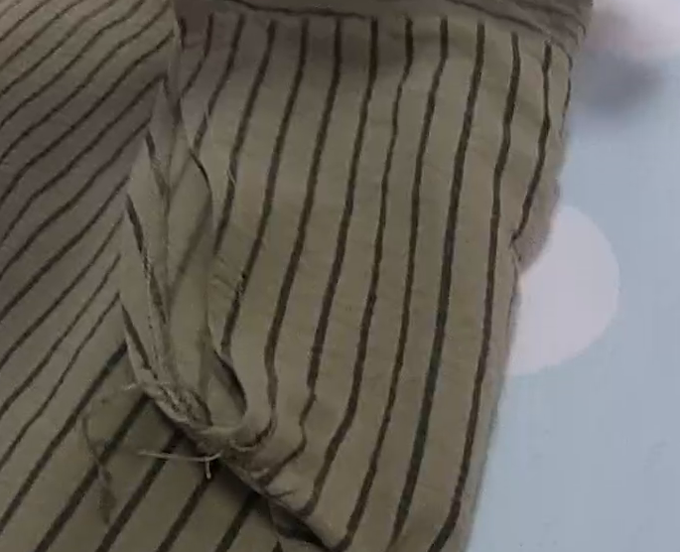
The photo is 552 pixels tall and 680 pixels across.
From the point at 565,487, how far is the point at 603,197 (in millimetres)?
86

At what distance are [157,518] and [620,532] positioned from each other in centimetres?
10.1

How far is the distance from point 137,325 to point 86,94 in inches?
3.43

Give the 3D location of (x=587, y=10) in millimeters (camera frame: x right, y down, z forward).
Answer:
(81, -93, 232)

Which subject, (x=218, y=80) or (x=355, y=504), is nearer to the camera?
(x=355, y=504)

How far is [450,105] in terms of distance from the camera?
0.20 meters

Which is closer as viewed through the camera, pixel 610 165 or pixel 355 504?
pixel 355 504

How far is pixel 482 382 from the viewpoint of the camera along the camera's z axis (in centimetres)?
16.2

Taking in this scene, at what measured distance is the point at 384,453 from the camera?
155mm

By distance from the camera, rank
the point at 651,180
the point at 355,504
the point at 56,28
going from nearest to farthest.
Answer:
the point at 355,504 < the point at 651,180 < the point at 56,28

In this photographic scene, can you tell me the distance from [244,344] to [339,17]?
0.11m

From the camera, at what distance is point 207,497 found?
150 millimetres

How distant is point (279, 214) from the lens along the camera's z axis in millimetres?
185

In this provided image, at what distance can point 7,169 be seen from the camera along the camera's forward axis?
20.0cm

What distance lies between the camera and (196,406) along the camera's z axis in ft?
0.52

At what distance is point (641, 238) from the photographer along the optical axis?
19.1 centimetres

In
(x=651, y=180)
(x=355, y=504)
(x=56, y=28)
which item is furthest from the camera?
(x=56, y=28)

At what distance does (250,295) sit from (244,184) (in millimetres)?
32

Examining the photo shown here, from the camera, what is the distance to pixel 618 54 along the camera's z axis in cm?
23.4

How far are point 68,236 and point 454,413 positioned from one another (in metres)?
0.11

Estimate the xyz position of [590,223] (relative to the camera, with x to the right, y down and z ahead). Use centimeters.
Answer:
(6.7, -1.6, 19.3)

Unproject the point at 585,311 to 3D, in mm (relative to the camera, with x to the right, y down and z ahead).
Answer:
(60, 7, 178)

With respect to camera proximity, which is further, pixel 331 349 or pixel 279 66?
pixel 279 66
